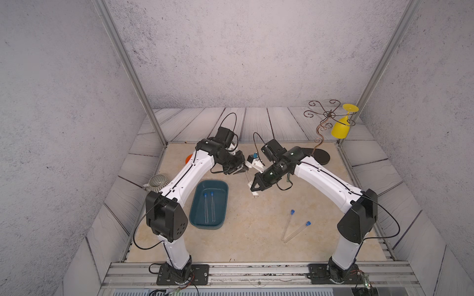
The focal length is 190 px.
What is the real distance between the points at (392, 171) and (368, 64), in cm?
51.9
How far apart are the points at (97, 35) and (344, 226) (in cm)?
107.3
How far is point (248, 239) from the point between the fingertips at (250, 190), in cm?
24.4
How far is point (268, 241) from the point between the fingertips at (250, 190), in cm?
26.1
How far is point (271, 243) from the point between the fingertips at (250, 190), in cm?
27.2
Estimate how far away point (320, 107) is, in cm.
96.4
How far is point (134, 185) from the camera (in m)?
0.94
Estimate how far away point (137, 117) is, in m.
0.98
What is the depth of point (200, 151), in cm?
57.8
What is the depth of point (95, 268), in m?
0.69
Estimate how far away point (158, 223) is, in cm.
49.1
